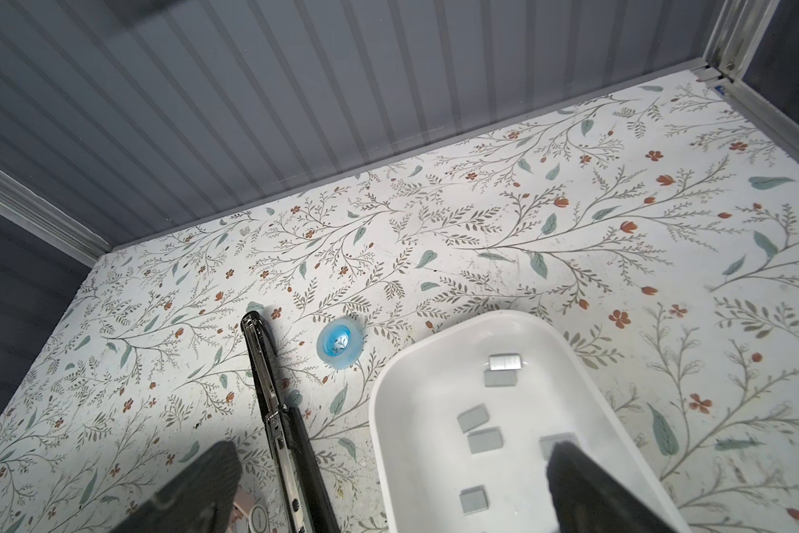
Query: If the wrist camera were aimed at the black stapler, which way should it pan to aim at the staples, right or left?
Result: Right.
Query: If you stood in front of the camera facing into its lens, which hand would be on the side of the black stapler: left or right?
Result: Right.
